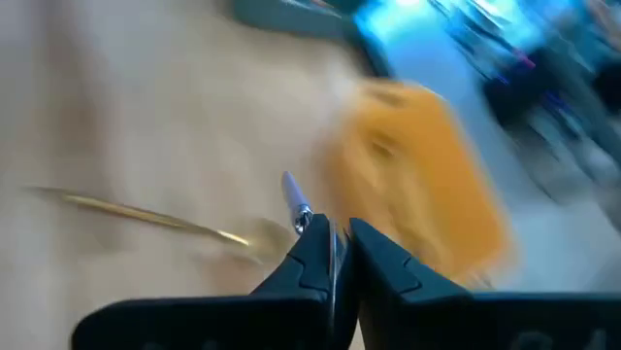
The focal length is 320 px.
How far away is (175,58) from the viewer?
301 mm

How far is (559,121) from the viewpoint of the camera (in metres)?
2.454

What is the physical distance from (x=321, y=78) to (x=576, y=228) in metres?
3.039

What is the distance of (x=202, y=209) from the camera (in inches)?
10.11

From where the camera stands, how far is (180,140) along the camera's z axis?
0.271 m

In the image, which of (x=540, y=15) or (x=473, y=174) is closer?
(x=473, y=174)

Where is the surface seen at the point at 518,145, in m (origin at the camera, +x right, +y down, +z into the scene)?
(1.667, -0.246, 2.582)

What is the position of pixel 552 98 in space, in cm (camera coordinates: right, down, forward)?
(173.3, -56.1, 229.2)

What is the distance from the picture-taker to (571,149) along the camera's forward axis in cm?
254.1

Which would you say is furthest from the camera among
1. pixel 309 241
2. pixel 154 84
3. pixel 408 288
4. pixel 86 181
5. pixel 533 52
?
pixel 533 52

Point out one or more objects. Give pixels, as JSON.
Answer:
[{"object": "spoon", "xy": [294, 211]}]

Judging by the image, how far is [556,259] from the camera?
2.185 meters

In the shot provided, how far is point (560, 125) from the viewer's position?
8.117 feet

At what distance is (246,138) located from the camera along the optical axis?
306mm

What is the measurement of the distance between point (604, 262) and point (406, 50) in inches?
92.51

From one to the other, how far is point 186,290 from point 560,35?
10.378 feet

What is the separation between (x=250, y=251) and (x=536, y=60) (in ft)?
9.314

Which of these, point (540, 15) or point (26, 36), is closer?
point (26, 36)
